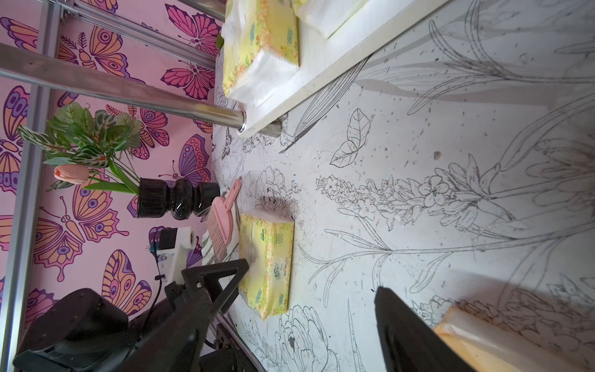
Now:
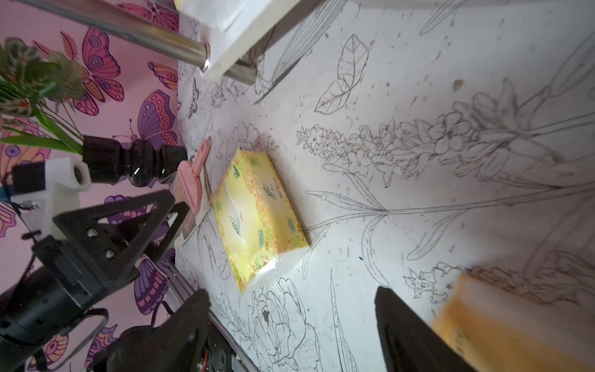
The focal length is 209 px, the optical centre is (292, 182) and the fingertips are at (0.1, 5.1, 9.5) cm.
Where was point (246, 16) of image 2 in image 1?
[275, 98]
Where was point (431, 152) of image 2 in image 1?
[421, 204]
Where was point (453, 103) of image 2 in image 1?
[435, 169]
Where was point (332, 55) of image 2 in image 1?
[342, 121]
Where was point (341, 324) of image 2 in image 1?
[358, 350]
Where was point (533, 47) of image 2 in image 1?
[486, 134]
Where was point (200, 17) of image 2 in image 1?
[242, 100]
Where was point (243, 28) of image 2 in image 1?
[274, 107]
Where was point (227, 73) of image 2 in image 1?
[258, 131]
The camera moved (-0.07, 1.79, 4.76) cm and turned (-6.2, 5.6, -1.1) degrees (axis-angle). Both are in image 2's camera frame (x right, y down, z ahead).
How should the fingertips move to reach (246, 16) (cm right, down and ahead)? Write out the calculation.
Same point in image 1: (275, 98)
Lens distortion: small
With the camera's turn undone = (275, 98) rotated by (6.2, -5.6, 1.1) degrees = (255, 69)
Shift in y = 69 − 16 = 53 px
Pixels from centre = 69 − 182 = -113 px
Depth = (focal length × move down − pixels from centre × move ahead) ÷ shift = (209 × 1.79 − (-113) × 4.76) ÷ 53 = (374.11 − (-537.88)) ÷ 53 = 911.99 ÷ 53 = 17.2 cm
Right of the camera ≈ -3.8 cm
Down from the camera ≈ -12.7 cm
Offset = (right, down, depth) − fingertips = (-3.8, -12.7, 17.2) − (0.1, 5.1, 9.5) = (-3.9, -17.8, 7.7) cm
Between the fingers? no
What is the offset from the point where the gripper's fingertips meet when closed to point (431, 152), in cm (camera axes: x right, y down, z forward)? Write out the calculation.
Same point in image 1: (421, 204)
Lens distortion: small
With the camera's turn undone = (421, 204) rotated by (6.2, -5.6, 1.1) degrees = (393, 183)
Shift in x = 393 − 431 = -38 px
Pixels from centre = 393 − 292 = 101 px
Depth = (focal length × move right − pixels from centre × move ahead) ÷ shift = (209 × (-0.07) − 101 × 4.76) ÷ (-38) = (-14.63 − 480.76) ÷ (-38) = -495.39 ÷ (-38) = 13.0 cm
Right of the camera = (x − centre x) × depth ÷ focal length = (431 − 292) × 13.0 ÷ 209 = 8.6 cm
Down from the camera = (y − centre y) × depth ÷ focal length = (152 − 182) × 13.0 ÷ 209 = -1.9 cm
Offset = (right, down, depth) − fingertips = (8.6, -1.9, 13.0) − (0.1, 5.1, 9.5) = (8.5, -7.0, 3.5) cm
Between the fingers? no
